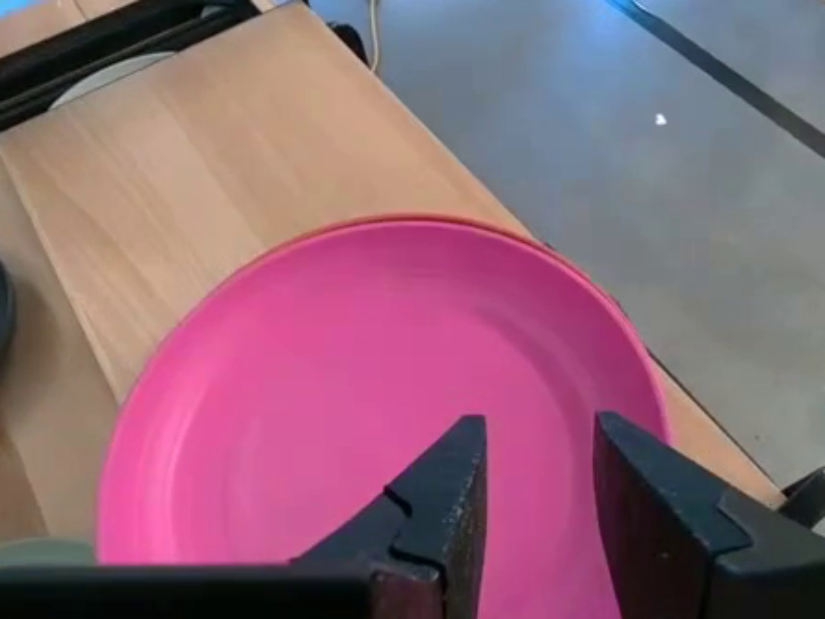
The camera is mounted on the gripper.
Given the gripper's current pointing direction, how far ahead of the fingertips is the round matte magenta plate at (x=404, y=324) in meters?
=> 0.143
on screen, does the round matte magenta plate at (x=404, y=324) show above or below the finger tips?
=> above
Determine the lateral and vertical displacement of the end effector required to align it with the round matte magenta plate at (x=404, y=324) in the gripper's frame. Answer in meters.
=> 0.044 to the left and 0.029 down
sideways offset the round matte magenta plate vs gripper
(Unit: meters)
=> 0.044 to the left
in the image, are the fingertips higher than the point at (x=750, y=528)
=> yes
